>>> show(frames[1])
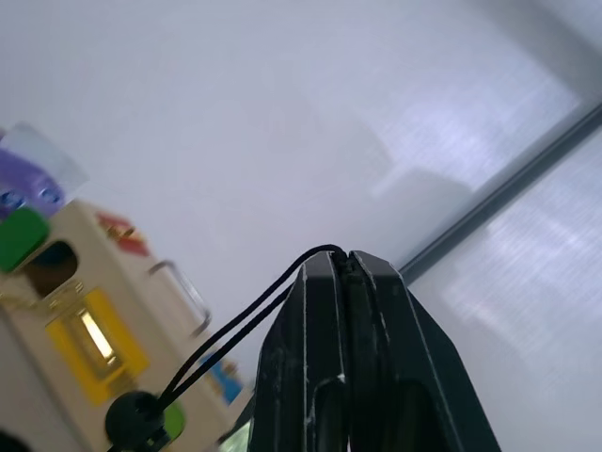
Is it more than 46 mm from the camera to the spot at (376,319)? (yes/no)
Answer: yes
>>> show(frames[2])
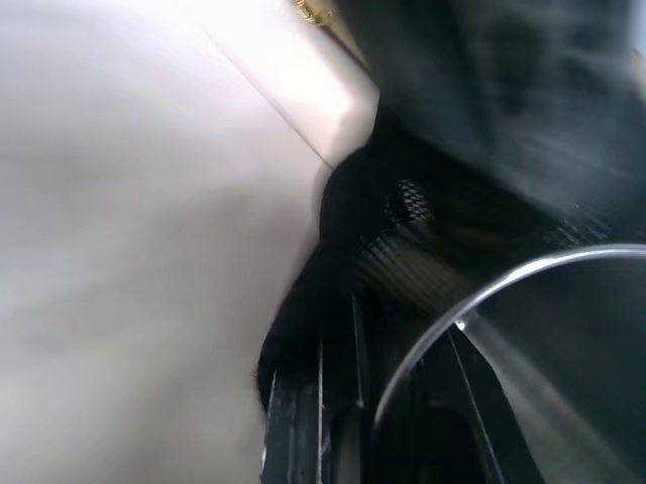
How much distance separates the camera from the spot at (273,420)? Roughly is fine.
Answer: roughly 59 mm
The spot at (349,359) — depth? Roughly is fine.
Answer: roughly 63 mm
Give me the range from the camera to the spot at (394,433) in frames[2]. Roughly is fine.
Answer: roughly 59 mm
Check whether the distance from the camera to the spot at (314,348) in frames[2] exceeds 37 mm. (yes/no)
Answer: yes
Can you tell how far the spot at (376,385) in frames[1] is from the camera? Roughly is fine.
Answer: roughly 60 mm
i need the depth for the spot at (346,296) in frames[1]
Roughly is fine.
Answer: roughly 74 mm
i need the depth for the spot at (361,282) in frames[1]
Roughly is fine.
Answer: roughly 76 mm
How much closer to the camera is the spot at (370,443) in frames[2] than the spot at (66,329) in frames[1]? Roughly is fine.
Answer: 293 mm
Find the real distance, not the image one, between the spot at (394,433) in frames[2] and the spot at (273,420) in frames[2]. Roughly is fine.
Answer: roughly 18 mm
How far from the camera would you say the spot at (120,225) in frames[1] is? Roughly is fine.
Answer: roughly 440 mm
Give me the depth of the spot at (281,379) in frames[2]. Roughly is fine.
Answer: roughly 64 mm
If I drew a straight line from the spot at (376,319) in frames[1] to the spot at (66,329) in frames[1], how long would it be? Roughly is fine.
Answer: roughly 378 mm
